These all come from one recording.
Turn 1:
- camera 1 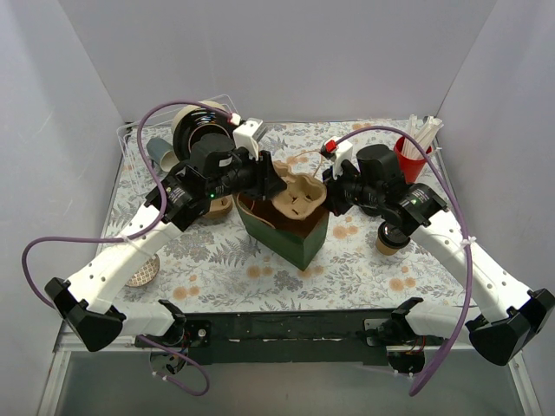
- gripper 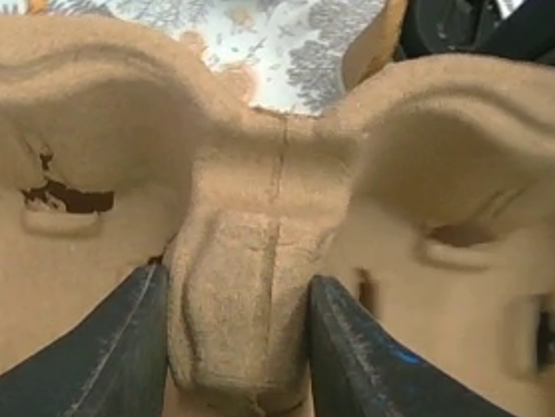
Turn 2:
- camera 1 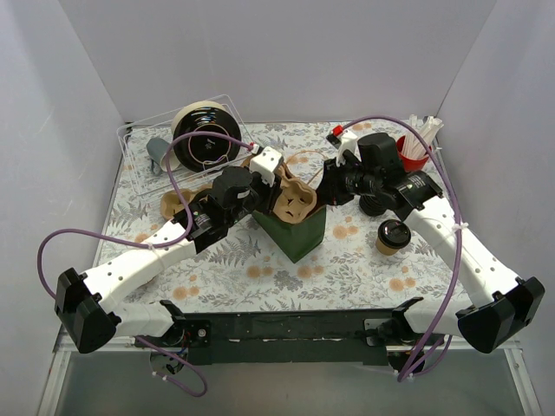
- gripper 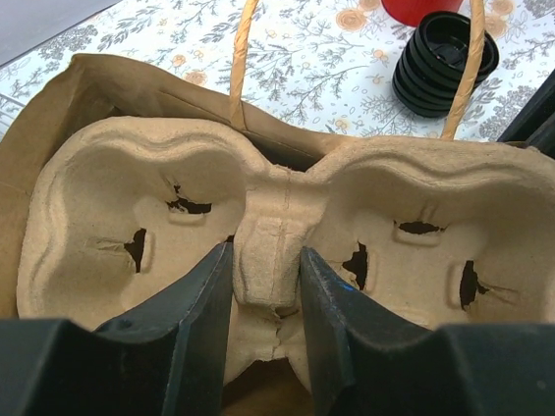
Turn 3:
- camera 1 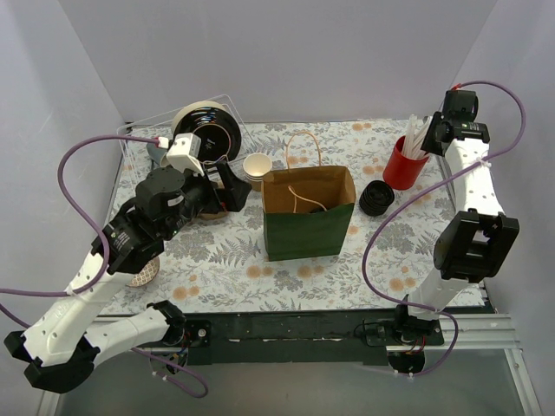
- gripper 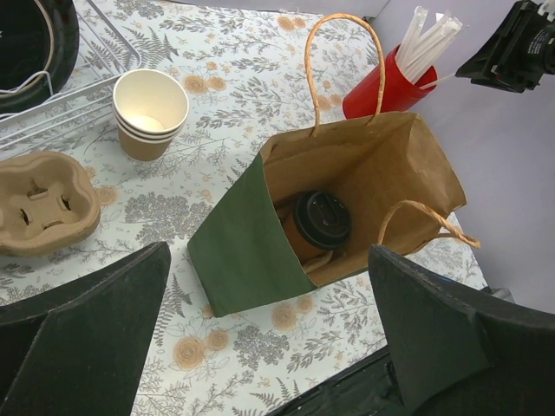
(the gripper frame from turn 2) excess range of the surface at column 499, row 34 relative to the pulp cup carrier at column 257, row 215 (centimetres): 35.8
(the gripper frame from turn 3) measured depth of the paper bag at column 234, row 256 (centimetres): 34.1
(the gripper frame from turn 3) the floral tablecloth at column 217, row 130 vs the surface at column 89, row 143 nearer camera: surface at column 89, row 143
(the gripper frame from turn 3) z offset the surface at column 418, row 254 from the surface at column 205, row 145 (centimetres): 12.1
